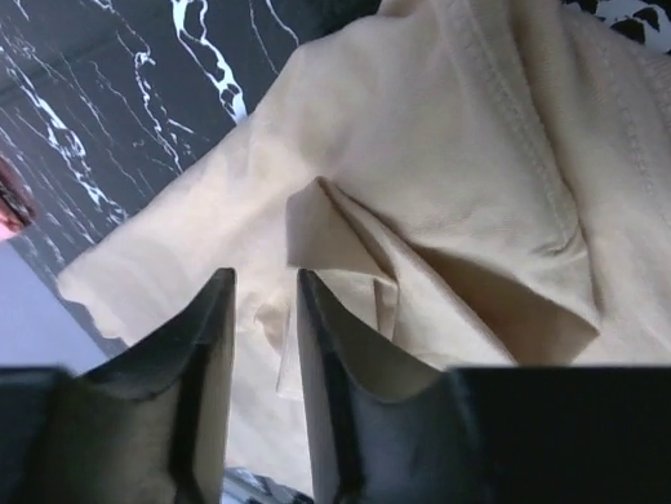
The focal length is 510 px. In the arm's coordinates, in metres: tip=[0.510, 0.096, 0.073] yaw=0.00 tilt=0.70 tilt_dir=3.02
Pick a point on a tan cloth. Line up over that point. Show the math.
Tan cloth: pixel (488, 135)
Where the gripper would land: (296, 247)
Error right in the picture ≈ 0.039 m
Error up in the picture ≈ 0.051 m
Picture right, in the arm's axes = (cos(yaw), sin(yaw)) = (cos(0.00), sin(0.00)) = (1.000, 0.000)
Picture up, in the arm's axes = (-sin(yaw), cos(yaw)) = (0.000, 1.000)
Move = error right × picture right + error up × picture up = 0.039 × (1.000, 0.000) + 0.051 × (0.000, 1.000) = (0.039, 0.051) m
Target = tip + move = (0.510, 0.096) + (0.039, 0.051) = (0.549, 0.147) m
Distance to move = √(0.039² + 0.051²) = 0.064 m
Lined up before the move (within 0.02 m)? 0.064 ≥ 0.02, so no
